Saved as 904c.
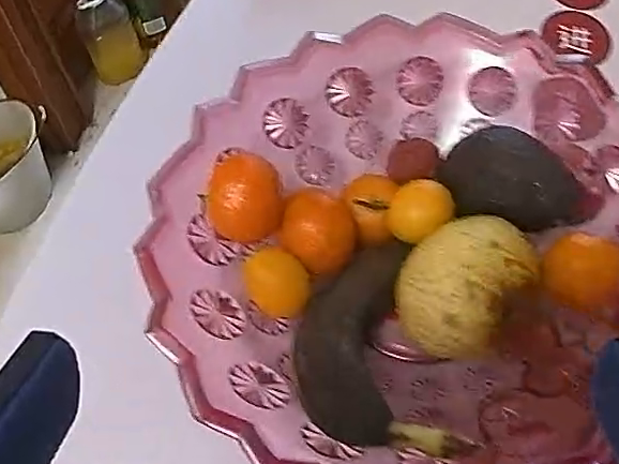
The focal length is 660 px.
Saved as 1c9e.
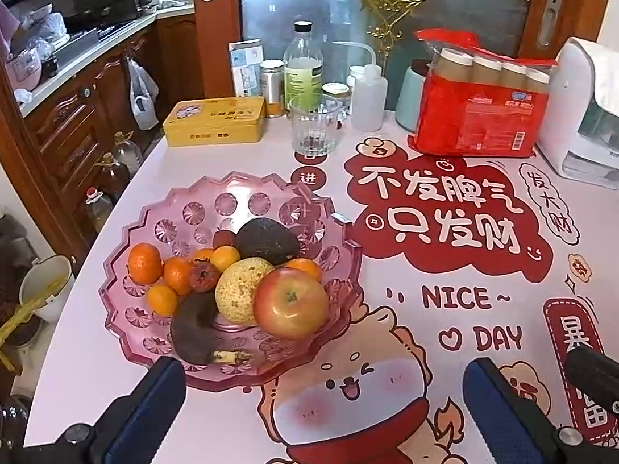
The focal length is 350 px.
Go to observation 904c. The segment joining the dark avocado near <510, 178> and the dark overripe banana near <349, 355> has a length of 117 mm.
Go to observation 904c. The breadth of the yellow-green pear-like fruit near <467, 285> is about 53 mm.
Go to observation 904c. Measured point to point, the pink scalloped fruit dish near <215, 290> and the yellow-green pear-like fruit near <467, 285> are 122 mm apart.
